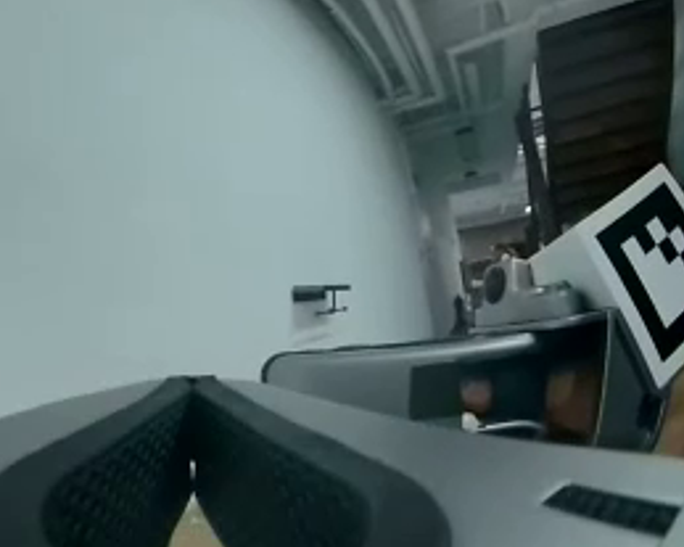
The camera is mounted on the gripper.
[INFO] the surface at (x=524, y=228) distance from viewpoint: 4.5 m.
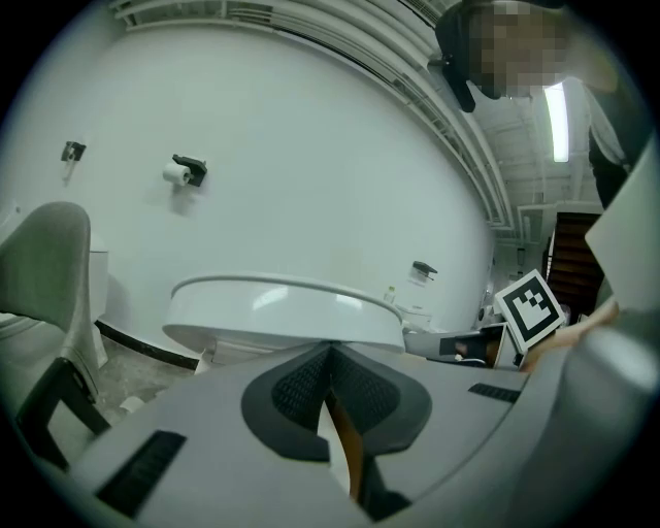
[INFO] the surface at (x=219, y=141) distance from viewpoint: 0.6 m.
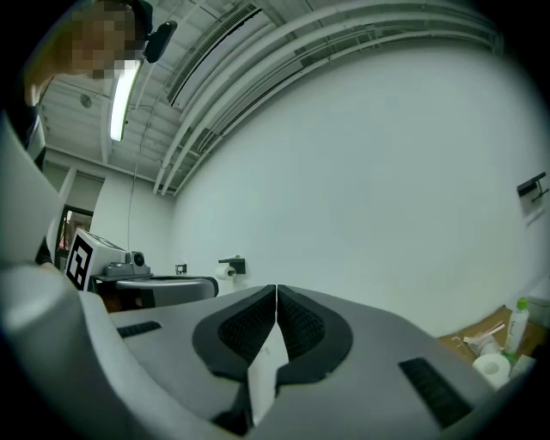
[INFO] the surface at (x=253, y=140) distance from viewpoint: 1.0 m.
